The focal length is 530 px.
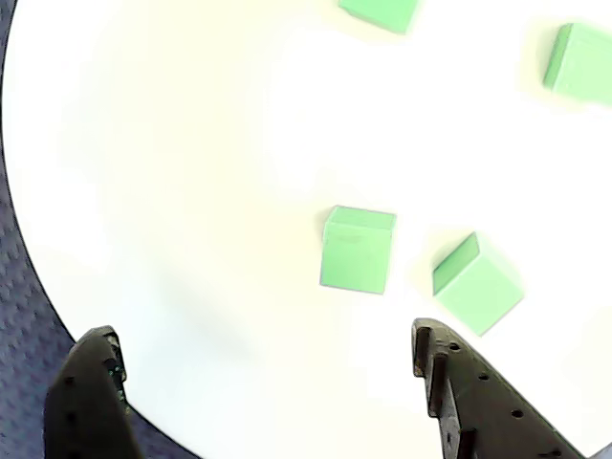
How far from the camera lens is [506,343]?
19.4 cm

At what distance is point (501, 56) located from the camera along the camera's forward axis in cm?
17.2

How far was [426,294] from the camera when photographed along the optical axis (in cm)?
19.6

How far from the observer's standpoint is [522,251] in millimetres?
186

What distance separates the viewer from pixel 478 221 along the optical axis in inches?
7.36

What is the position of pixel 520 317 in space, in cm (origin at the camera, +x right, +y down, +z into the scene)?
(6.8, 3.5, 19.1)

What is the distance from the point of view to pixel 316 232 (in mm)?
197

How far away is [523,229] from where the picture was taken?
7.26 inches

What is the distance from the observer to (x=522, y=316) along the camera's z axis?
0.19m

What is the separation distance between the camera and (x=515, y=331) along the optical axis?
19.3cm
